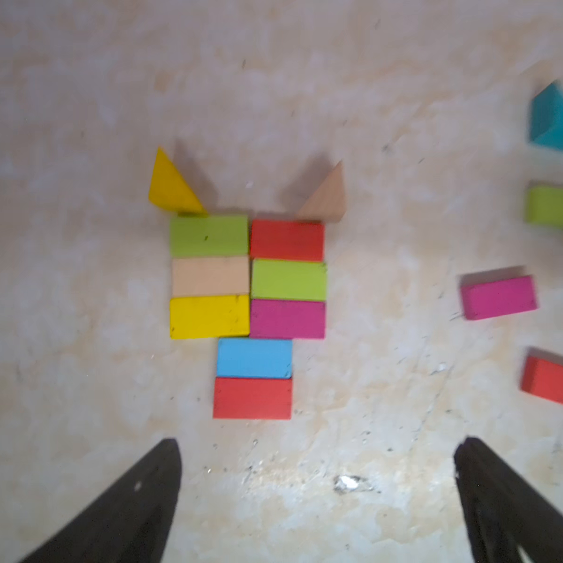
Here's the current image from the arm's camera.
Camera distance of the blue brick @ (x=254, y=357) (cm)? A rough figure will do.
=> 25 centimeters.
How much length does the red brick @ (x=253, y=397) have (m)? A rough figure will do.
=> around 0.06 meters
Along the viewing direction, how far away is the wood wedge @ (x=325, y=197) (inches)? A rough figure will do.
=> 10 inches or so.
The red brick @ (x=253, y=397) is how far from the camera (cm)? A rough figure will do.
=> Roughly 25 centimeters.
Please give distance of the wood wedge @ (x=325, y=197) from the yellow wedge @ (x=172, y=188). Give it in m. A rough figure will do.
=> Around 0.11 meters, point to point.
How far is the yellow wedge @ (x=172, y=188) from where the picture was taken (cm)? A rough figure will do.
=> Around 24 centimeters.
